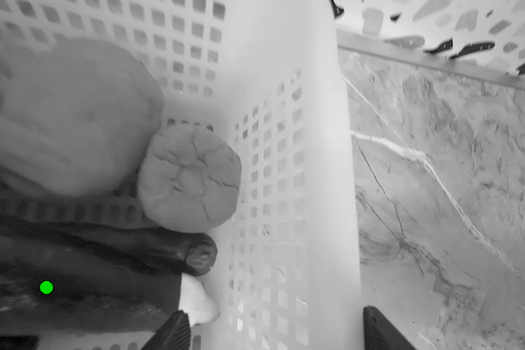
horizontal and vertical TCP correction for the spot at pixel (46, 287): left: 9.1 centimeters and up: 1.1 centimeters
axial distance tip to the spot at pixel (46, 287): 0.9 centimeters
